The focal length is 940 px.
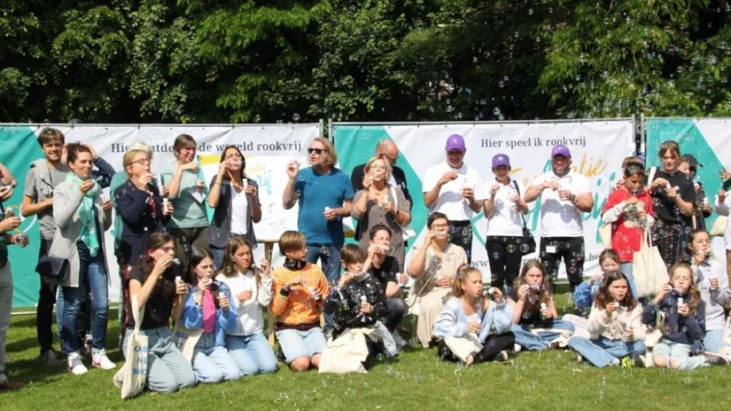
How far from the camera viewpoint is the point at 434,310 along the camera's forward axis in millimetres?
7488

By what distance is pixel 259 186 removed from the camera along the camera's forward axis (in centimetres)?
960

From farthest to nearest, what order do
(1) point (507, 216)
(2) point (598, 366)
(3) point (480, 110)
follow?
1. (3) point (480, 110)
2. (1) point (507, 216)
3. (2) point (598, 366)

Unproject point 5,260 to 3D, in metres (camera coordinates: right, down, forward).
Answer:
(-2.37, 0.36, 6.19)

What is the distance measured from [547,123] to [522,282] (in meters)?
3.13

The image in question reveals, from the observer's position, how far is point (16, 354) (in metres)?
7.56

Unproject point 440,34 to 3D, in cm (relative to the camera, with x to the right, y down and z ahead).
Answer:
(143, -328, 1803)

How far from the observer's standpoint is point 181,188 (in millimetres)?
7305

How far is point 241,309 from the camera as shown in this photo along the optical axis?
22.5ft

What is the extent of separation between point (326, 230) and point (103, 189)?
2293 millimetres

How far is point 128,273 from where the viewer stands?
6332 mm

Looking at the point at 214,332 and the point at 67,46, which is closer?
the point at 214,332

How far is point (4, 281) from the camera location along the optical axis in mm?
6258

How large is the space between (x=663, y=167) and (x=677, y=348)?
6.93ft

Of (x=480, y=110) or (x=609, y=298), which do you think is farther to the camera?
(x=480, y=110)

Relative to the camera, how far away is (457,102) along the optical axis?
59.3ft

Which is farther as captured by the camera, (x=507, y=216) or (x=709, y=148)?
(x=709, y=148)

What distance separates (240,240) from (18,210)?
3.51 metres

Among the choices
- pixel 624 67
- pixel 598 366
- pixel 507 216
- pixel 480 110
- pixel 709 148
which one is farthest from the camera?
pixel 480 110

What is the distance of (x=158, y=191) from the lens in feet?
23.0

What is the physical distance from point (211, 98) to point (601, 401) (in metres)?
14.2

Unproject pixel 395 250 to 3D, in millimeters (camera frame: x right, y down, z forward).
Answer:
(248, 370, 7676)

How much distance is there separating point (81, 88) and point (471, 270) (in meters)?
14.1
